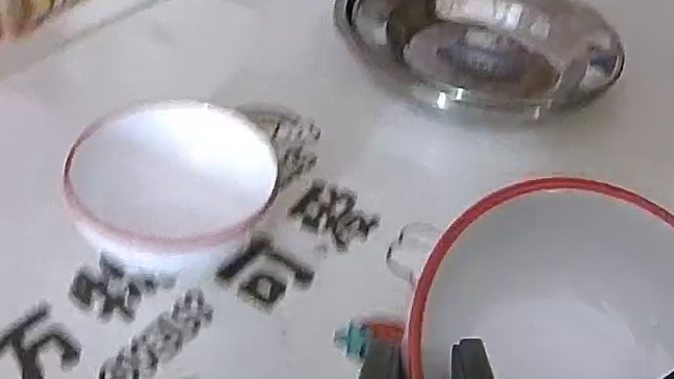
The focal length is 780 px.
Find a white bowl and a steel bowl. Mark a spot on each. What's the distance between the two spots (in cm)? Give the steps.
White bowl: pixel (167, 185), depth ≈ 32.2 cm
Steel bowl: pixel (457, 35), depth ≈ 47.4 cm
Gap across the image ≈ 15.8 cm
Depth gap = 47.4 - 32.2 = 15.2 cm
Straight-line distance = √(gap across the image² + depth gap²) = √(15.8² + 15.2²) = 21.9 cm
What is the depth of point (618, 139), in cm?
43.4
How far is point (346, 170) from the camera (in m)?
0.374
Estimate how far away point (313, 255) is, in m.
0.329
